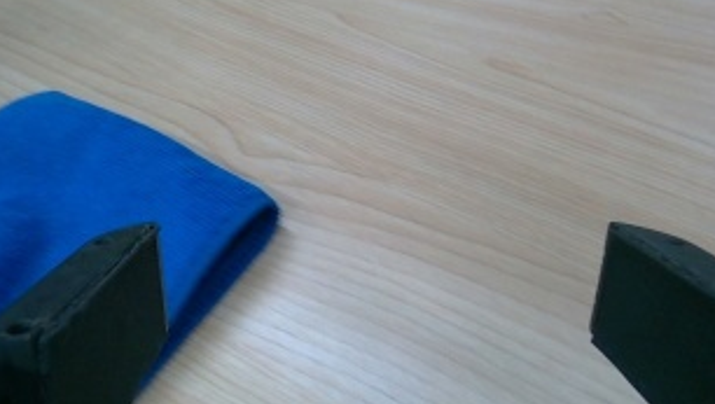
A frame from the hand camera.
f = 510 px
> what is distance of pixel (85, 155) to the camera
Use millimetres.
Its depth is about 209 mm.
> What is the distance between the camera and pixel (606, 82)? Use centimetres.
That's 24 cm.
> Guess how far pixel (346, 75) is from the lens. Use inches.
Depth: 10 in.
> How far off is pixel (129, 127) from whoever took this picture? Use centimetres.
Somewhere near 21 cm.
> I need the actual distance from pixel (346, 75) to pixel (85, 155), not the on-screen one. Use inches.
It comes to 5 in.
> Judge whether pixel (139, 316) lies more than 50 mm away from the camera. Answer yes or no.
yes
